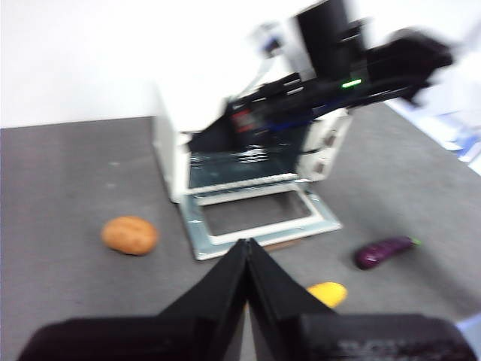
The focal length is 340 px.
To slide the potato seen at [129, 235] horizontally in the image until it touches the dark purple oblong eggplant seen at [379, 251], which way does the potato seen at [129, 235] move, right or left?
right
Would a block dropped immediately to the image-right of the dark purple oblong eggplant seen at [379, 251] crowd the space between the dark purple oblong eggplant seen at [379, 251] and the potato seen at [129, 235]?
no
